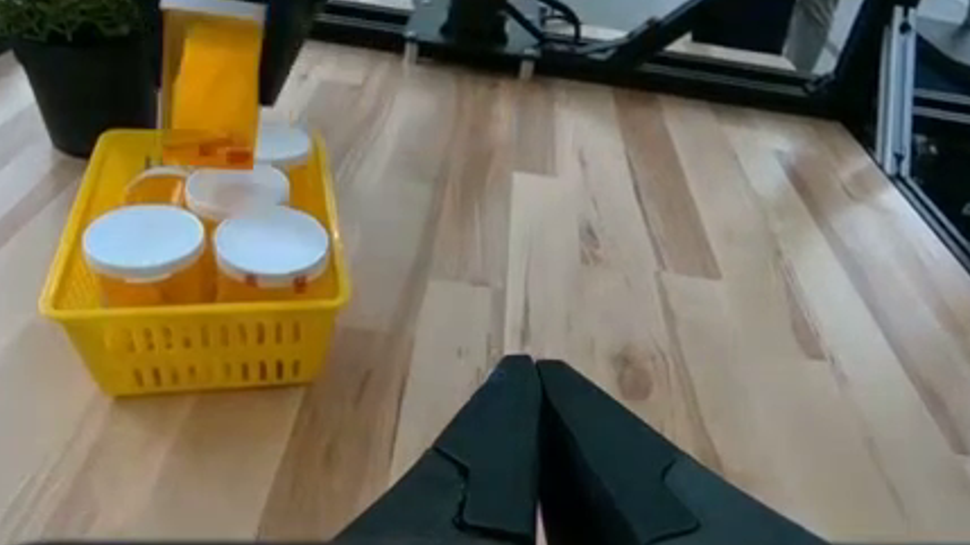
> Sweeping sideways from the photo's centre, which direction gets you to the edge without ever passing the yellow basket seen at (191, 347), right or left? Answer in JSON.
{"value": "right"}
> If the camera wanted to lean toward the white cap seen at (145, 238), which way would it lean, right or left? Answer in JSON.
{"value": "left"}
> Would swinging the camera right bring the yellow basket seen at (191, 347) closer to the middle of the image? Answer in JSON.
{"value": "no"}
